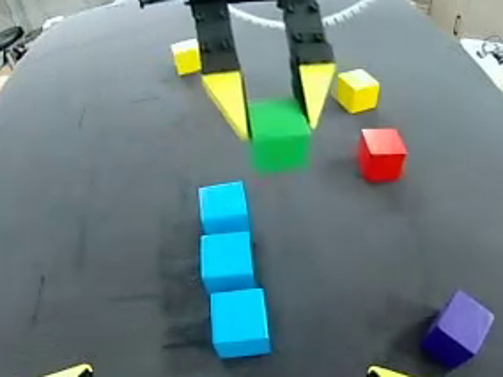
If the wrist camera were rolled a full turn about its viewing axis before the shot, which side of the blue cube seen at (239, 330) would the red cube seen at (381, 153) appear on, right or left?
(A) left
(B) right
(B)
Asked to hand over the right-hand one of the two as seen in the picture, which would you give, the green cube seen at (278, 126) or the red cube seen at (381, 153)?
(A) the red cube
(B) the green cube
(A)
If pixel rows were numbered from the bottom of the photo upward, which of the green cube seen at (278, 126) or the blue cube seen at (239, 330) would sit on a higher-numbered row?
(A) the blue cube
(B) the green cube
(B)
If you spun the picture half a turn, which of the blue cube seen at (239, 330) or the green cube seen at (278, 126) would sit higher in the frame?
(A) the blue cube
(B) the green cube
(A)
